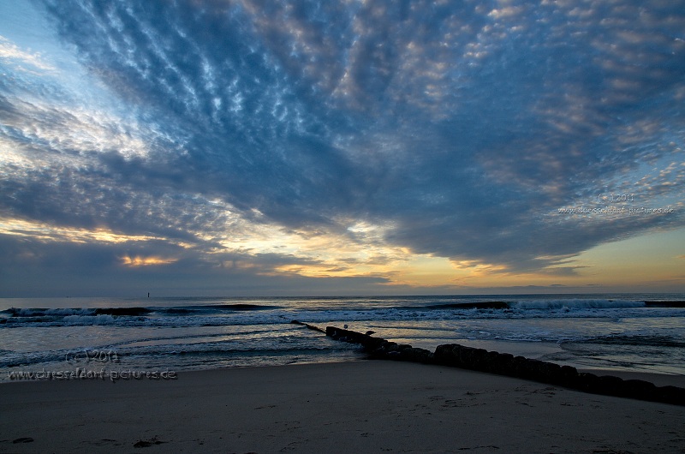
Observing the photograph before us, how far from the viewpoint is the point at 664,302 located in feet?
168

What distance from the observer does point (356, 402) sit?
6461 millimetres

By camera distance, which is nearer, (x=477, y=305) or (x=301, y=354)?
(x=301, y=354)

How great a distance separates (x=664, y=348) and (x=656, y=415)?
1171cm

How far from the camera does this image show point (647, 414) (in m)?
5.49

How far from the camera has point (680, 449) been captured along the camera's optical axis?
406 cm

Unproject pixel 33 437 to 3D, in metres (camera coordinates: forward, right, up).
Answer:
(4.93, -4.38, -2.98)

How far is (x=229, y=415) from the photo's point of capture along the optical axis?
574cm

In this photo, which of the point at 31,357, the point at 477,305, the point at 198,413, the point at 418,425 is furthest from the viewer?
the point at 477,305

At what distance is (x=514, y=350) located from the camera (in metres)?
13.5

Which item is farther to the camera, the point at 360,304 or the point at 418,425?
the point at 360,304

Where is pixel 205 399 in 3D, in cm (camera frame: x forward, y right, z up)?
(689, -272, -342)

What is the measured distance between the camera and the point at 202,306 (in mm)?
55562

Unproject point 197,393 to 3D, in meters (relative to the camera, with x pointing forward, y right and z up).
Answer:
(7.47, -3.12, -3.58)

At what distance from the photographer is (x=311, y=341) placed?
58.0 feet

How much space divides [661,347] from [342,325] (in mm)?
18684

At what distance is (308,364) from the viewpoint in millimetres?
11531

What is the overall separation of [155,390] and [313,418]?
181 inches

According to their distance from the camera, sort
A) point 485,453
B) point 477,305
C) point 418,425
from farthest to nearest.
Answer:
point 477,305 > point 418,425 > point 485,453

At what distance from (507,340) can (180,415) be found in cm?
1525

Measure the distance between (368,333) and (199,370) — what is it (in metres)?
9.86

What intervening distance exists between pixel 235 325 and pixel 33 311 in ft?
85.9
